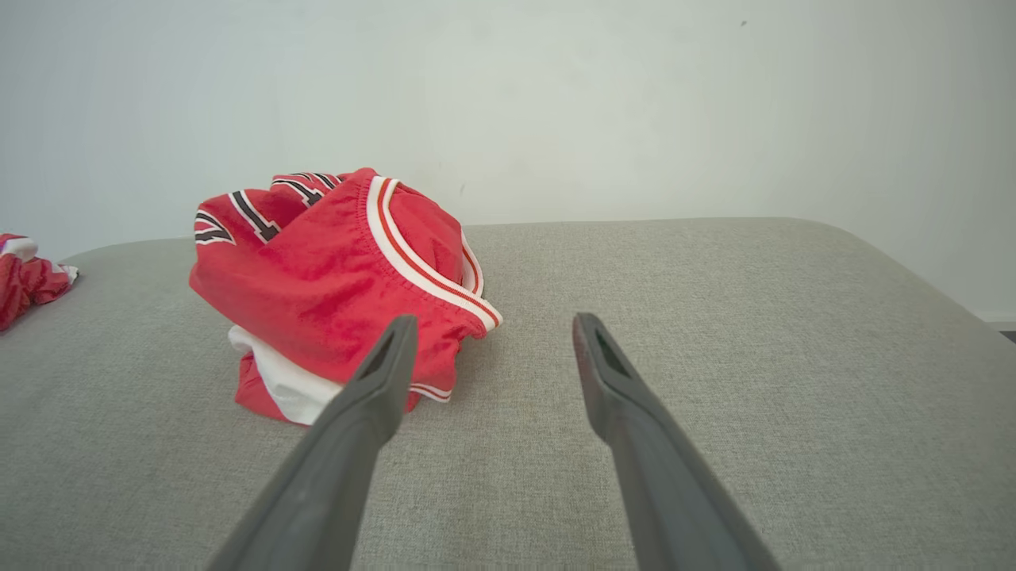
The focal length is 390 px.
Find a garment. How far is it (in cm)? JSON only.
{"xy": [333, 252], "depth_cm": 22.1}
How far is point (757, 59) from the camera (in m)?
0.494
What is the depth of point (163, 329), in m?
0.313
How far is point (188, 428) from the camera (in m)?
0.234
